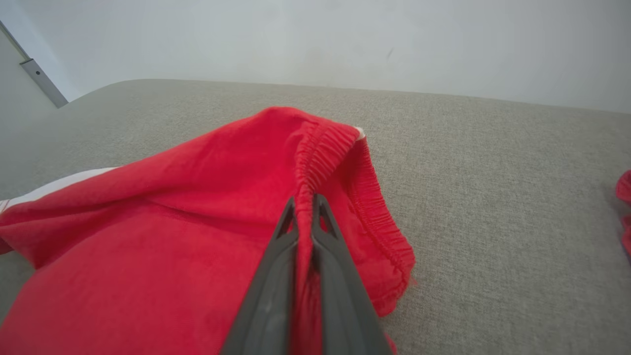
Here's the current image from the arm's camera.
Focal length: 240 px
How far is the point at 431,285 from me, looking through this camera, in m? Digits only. 0.116
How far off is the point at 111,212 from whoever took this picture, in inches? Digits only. 6.5
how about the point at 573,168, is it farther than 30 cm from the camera No
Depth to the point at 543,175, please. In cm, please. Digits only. 15.8
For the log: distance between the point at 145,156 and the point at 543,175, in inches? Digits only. 12.2
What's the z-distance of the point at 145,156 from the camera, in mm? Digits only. 214
